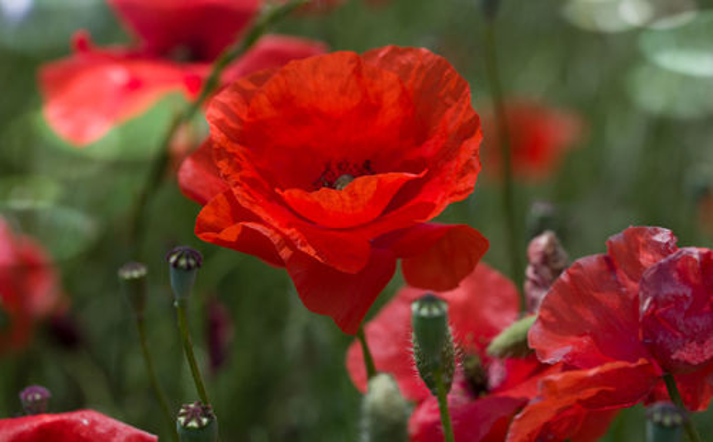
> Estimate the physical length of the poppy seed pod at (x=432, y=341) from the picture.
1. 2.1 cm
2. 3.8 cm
1
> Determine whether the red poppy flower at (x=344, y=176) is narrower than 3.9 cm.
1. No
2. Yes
1
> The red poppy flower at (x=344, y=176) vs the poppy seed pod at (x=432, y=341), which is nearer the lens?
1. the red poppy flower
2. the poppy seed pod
2
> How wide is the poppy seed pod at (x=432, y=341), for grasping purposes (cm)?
0.8 cm.
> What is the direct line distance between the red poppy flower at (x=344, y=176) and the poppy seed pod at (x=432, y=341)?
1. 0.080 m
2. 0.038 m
1
